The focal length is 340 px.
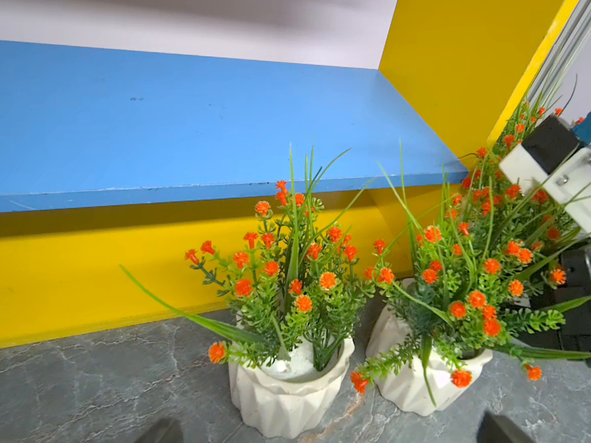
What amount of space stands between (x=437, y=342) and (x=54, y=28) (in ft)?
1.873

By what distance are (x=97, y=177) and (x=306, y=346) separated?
0.564ft

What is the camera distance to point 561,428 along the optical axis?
0.289 metres

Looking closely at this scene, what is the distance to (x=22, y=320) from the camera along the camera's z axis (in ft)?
0.958

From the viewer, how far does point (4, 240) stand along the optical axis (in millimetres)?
340

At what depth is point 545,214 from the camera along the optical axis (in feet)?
0.738

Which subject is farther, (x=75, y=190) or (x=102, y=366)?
(x=102, y=366)

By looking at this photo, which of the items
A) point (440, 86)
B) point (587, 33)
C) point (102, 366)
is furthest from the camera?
point (587, 33)

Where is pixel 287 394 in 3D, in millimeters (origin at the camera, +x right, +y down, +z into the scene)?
(-5, 106, 215)

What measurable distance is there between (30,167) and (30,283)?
5.59 inches

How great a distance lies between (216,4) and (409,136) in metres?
0.355

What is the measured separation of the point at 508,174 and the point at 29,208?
1.005 ft

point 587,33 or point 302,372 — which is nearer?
point 302,372

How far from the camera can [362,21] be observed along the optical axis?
0.582 meters

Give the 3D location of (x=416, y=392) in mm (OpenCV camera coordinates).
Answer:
(99, 130, 261)

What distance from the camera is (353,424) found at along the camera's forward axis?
27.3 cm

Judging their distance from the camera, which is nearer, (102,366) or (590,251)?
(590,251)

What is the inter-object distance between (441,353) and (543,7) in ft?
0.765

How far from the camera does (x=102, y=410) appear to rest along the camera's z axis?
26.0cm

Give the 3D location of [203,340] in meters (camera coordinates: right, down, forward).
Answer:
(-0.082, 0.101, 0.309)

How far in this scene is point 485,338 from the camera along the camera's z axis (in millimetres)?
181

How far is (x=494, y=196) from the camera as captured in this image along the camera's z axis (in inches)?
9.99

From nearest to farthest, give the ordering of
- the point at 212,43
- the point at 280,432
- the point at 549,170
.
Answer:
1. the point at 549,170
2. the point at 280,432
3. the point at 212,43
